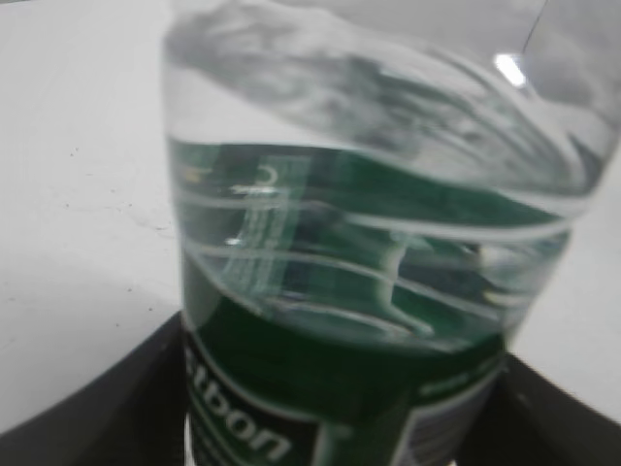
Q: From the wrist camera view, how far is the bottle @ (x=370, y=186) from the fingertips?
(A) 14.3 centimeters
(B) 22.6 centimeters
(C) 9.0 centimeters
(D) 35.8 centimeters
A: A
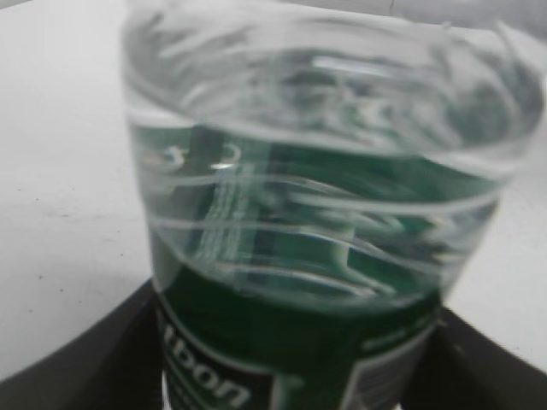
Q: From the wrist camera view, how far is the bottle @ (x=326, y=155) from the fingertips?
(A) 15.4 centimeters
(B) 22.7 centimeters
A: A
